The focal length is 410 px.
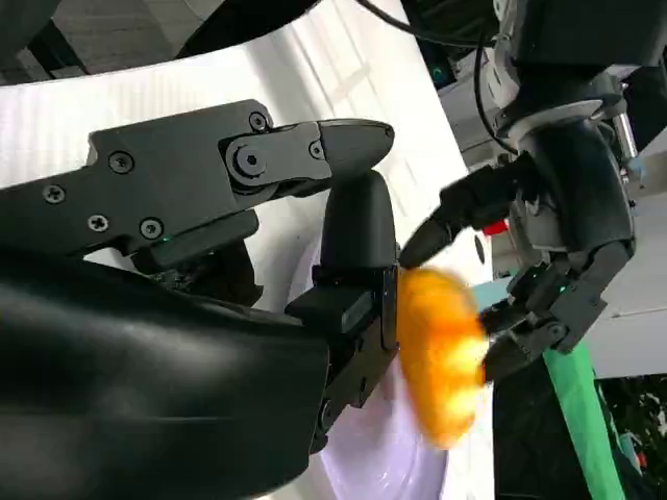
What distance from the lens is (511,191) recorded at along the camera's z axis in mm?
229

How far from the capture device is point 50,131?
15.6 cm

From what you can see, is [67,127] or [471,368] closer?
[67,127]

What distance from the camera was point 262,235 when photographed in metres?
0.247

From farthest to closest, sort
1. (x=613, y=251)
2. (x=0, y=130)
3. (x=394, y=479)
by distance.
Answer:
(x=394, y=479), (x=613, y=251), (x=0, y=130)

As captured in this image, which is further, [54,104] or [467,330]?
[467,330]

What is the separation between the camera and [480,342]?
230 mm

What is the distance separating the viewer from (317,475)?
0.712 feet

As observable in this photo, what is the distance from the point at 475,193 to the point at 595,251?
69mm

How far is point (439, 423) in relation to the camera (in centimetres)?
22.2

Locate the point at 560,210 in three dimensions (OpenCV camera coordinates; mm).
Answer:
(112, -18, 201)

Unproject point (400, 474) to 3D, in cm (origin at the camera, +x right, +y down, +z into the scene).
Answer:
(4.8, 16.3, 29.0)

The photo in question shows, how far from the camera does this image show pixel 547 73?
0.636 ft

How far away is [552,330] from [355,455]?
0.139m

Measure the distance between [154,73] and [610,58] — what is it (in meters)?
0.213

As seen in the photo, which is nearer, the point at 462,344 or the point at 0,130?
the point at 0,130

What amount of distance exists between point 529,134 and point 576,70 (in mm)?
36

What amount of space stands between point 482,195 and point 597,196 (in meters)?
0.059

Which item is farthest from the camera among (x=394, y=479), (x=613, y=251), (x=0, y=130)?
(x=394, y=479)

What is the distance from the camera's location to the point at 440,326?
8.85 inches

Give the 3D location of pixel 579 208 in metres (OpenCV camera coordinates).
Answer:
(0.119, -0.019, 0.196)

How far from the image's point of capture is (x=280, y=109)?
0.294 m

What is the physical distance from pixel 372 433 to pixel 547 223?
0.174 m
